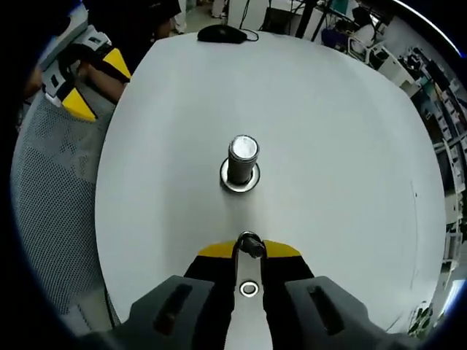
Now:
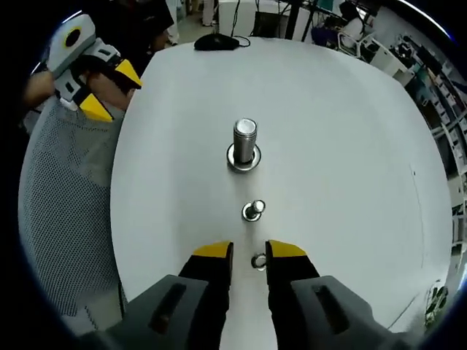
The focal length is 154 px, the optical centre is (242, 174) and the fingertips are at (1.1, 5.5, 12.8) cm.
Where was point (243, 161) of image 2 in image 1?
[238, 181]
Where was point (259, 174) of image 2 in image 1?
[256, 194]
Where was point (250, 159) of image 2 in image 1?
[247, 179]
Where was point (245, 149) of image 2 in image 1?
[242, 172]
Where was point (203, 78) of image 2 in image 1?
[204, 73]
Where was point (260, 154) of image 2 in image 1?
[259, 172]
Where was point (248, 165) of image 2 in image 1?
[244, 186]
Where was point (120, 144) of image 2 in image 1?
[107, 145]
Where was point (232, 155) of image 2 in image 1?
[226, 172]
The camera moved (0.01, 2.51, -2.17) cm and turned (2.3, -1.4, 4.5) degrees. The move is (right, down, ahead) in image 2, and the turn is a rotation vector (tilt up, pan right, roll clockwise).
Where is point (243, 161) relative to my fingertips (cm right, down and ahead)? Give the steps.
Same point in image 1: (238, 181)
Lens distortion: small
With the camera's turn undone = (238, 181) rotated by (-2.3, 1.4, -4.5) degrees = (243, 187)
Parallax in y = 187 - 161 = 26 px
Pixels from centre = 187 - 174 = 13 px
Depth = (focal length * move down - pixels from centre * move ahead) / parallax = (154 * 2.51 - 13 * (-2.17)) / 26 = (386.54 - (-28.21)) / 26 = 414.75 / 26 = 16.0 cm
Right of the camera = (x - centre x) * depth / focal length = (243 - 242) * 16.0 / 154 = 0.1 cm
Down from the camera = (y - centre y) * depth / focal length = (161 - 174) * 16.0 / 154 = -1.4 cm
From the fingertips = (right, down, depth) - fingertips = (0.1, -1.4, 16.0) - (1.1, 5.5, 12.8) = (-1.0, -6.9, 3.2) cm
Between the fingers? no
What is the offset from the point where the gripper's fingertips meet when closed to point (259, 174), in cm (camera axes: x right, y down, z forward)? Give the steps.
Same point in image 1: (256, 194)
Lens distortion: small
With the camera's turn undone = (256, 194) rotated by (-2.3, 1.4, -4.5) degrees = (262, 199)
Parallax in y = 199 - 174 = 25 px
Pixels from centre = 199 - 174 = 25 px
Depth = (focal length * move down - pixels from centre * move ahead) / parallax = (154 * 2.51 - 25 * (-2.17)) / 25 = (386.54 - (-54.25)) / 25 = 440.79 / 25 = 17.6 cm
Right of the camera = (x - centre x) * depth / focal length = (259 - 242) * 17.6 / 154 = 1.9 cm
Down from the camera = (y - centre y) * depth / focal length = (174 - 174) * 17.6 / 154 = 0.0 cm
From the fingertips = (right, down, depth) - fingertips = (1.9, 0.0, 17.6) - (1.1, 5.5, 12.8) = (0.8, -5.5, 4.8) cm
Between the fingers? no
